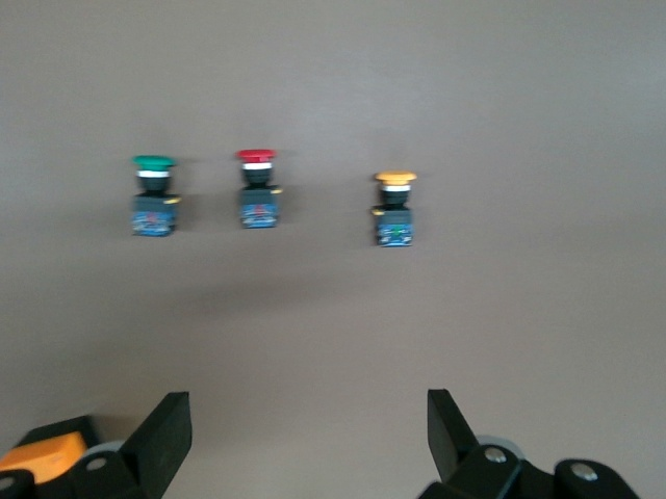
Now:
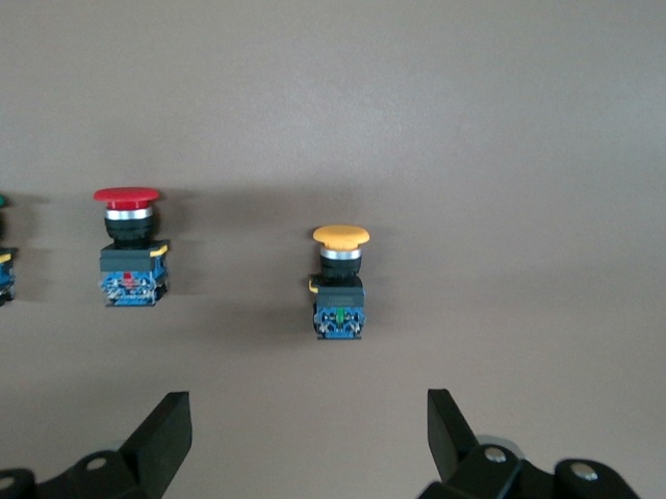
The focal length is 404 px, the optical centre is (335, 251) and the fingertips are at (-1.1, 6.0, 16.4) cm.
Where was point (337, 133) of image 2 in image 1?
[389, 108]
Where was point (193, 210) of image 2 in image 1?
[295, 164]
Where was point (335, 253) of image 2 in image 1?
[392, 187]
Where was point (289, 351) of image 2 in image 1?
[359, 260]
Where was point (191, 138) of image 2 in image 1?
[295, 115]
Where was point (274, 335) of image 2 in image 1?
[348, 248]
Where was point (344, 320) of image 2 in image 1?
[399, 233]
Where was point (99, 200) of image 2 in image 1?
[235, 158]
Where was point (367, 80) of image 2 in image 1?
[408, 71]
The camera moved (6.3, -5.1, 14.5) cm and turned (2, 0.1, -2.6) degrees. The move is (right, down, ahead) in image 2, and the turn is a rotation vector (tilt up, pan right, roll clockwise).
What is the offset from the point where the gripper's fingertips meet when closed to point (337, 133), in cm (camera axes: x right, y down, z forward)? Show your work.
Same point in image 1: (389, 108)
Lens distortion: small
With the camera's turn undone = (389, 108) rotated by (-2, -0.1, 2.6) degrees = (394, 126)
Shift in x = 394 − 337 = 57 px
Pixels from centre = 394 − 335 = 59 px
Depth = (focal length × move right − pixels from centre × move ahead) / shift = (404 × 6.3 − 59 × 14.5) / 57 = (2545.2 − 855.5) / 57 = 1689.7 / 57 = 29.6 cm
Right of the camera = (x − centre x) × depth / focal length = (337 − 335) × 29.6 / 404 = 0.1 cm
Down from the camera = (y − centre y) × depth / focal length = (133 − 251) × 29.6 / 404 = -8.6 cm
Offset = (right, down, depth) − fingertips = (0.1, -8.6, 29.6) − (-1.1, 6.0, 16.4) = (1.2, -14.6, 13.2) cm
Between the fingers? no
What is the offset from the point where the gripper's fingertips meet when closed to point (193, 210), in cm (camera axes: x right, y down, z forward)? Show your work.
Same point in image 1: (295, 164)
Lens distortion: small
With the camera's turn undone = (295, 164) rotated by (-2, -0.1, 2.6) degrees = (298, 177)
Shift in x = 298 − 193 = 105 px
Pixels from centre = 298 − 335 = -37 px
Depth = (focal length × move right − pixels from centre × move ahead) / shift = (404 × 6.3 − (-37) × 14.5) / 105 = (2545.2 − (-536.5)) / 105 = 3081.7 / 105 = 29.3 cm
Right of the camera = (x − centre x) × depth / focal length = (193 − 335) × 29.3 / 404 = -10.3 cm
Down from the camera = (y − centre y) × depth / focal length = (210 − 251) × 29.3 / 404 = -3.0 cm
Offset = (right, down, depth) − fingertips = (-10.3, -3.0, 29.3) − (-1.1, 6.0, 16.4) = (-9.2, -9.0, 12.9) cm
Between the fingers? no
